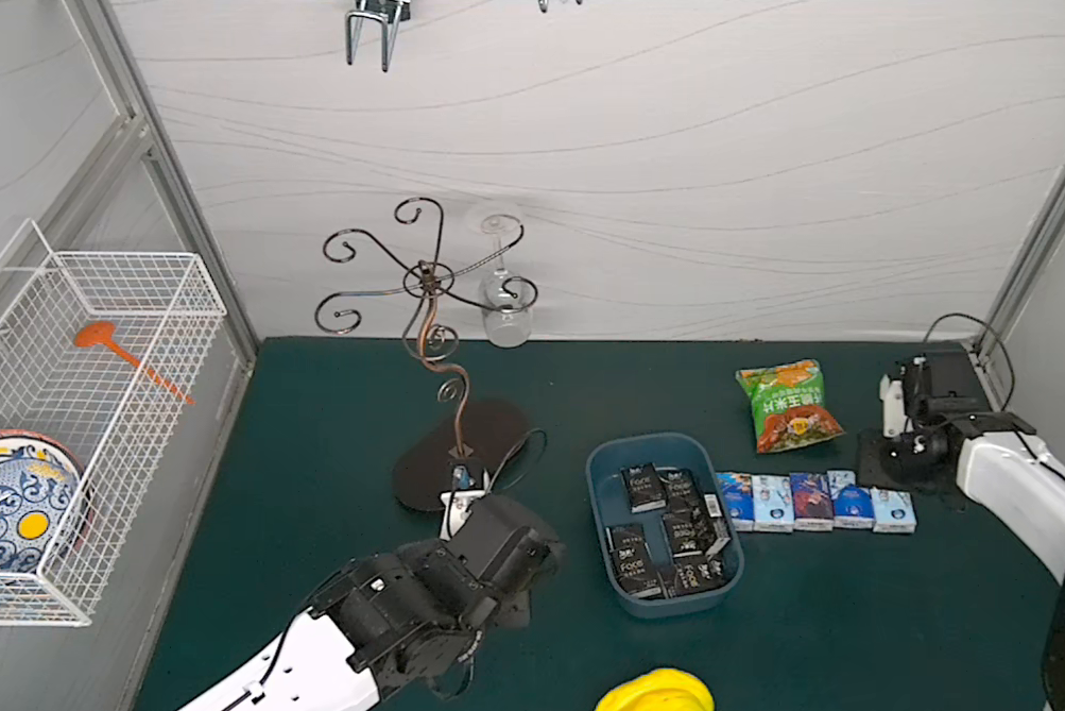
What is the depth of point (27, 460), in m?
0.628
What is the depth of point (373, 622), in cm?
49.6
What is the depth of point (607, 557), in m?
0.922
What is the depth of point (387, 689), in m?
0.499
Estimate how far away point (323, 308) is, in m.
0.815
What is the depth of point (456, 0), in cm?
87.1
